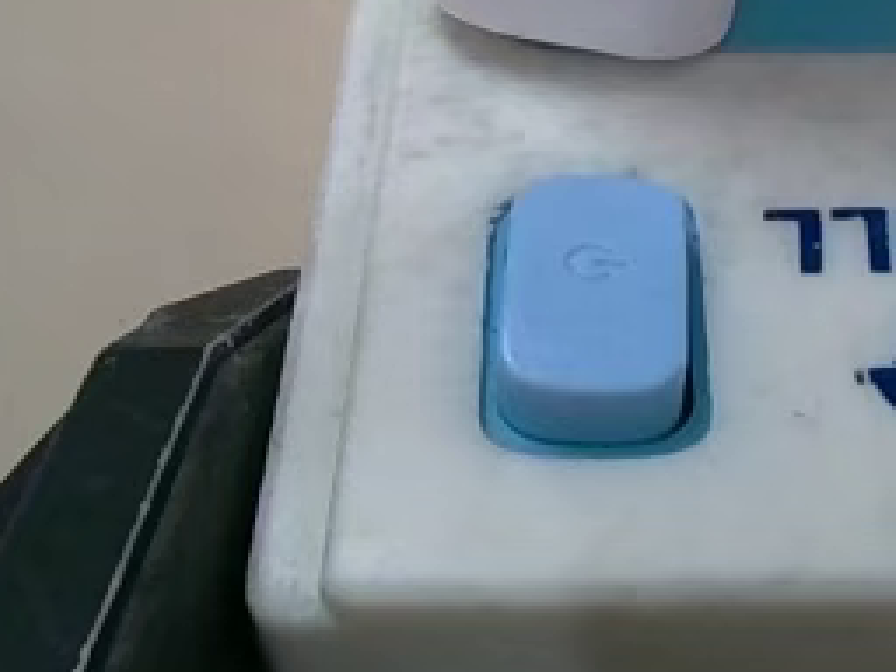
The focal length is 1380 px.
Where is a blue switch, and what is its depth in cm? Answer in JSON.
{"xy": [586, 358], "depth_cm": 7.2}
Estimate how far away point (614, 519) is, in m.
0.07
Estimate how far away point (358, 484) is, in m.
0.07
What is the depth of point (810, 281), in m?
0.08
